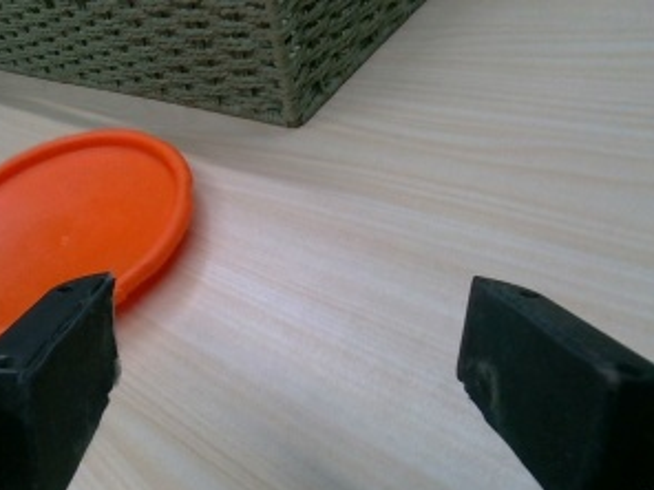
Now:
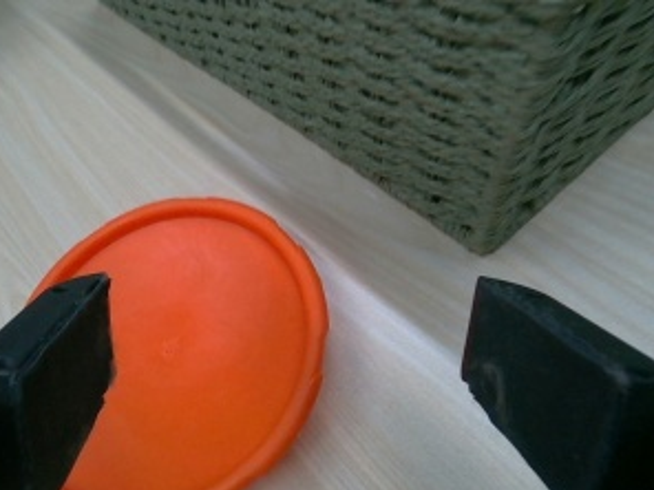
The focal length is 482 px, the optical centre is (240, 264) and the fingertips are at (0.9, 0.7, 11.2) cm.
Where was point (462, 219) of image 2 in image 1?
[274, 100]
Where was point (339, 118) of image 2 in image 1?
[180, 61]
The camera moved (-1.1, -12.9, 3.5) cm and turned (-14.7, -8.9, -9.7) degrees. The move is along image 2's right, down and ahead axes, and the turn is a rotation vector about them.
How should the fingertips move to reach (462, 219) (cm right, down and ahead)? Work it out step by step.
Same point in image 1: (274, 100)
Lens distortion: small
Without the rotation = (274, 100) rotated by (14.7, 8.9, 9.7) degrees = (405, -45)
Shift in y = -45 − 219 = -264 px
Pixels from centre = -45 − 264 = -309 px
Depth = (focal length × move down − pixels from centre × move ahead) / shift = (482 × (-12.9) − (-309) × 3.5) / (-264) = (-6217.8 − (-1081.5)) / (-264) = -5136.3 / (-264) = 19.5 cm
Right of the camera = (x − centre x) × depth / focal length = (462 − 240) × 19.5 / 482 = 9.0 cm
Down from the camera = (y − centre y) × depth / focal length = (219 − 264) × 19.5 / 482 = -1.8 cm
Offset = (right, down, depth) − fingertips = (9.0, -1.8, 19.5) − (0.9, 0.7, 11.2) = (8.1, -2.5, 8.3) cm
Would the fingertips close on that exact spot? no
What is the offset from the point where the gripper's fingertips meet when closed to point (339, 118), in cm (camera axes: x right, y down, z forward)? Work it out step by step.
Same point in image 1: (180, 61)
Lens distortion: small
Without the rotation = (180, 61) rotated by (14.7, 8.9, 9.7) degrees = (304, -107)
Shift in y = -107 − 118 = -225 px
Pixels from centre = -107 − 264 = -371 px
Depth = (focal length × move down − pixels from centre × move ahead) / shift = (482 × (-12.9) − (-371) × 3.5) / (-225) = (-6217.8 − (-1298.5)) / (-225) = -4919.3 / (-225) = 21.9 cm
Right of the camera = (x − centre x) × depth / focal length = (339 − 240) × 21.9 / 482 = 4.5 cm
Down from the camera = (y − centre y) × depth / focal length = (118 − 264) × 21.9 / 482 = -6.6 cm
Offset = (right, down, depth) − fingertips = (4.5, -6.6, 21.9) − (0.9, 0.7, 11.2) = (3.6, -7.3, 10.7) cm
Would the fingertips close on that exact spot? no
